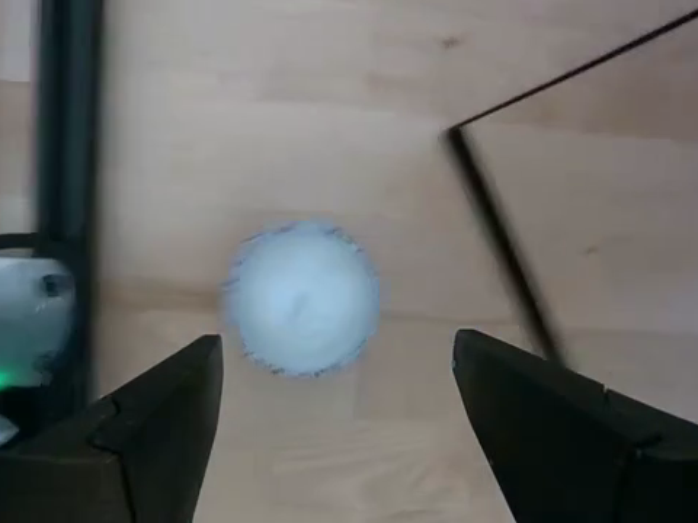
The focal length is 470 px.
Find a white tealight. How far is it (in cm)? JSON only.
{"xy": [303, 297], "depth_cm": 17.7}
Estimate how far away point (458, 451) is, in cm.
22.3
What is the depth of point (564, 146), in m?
0.21
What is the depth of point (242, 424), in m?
0.21
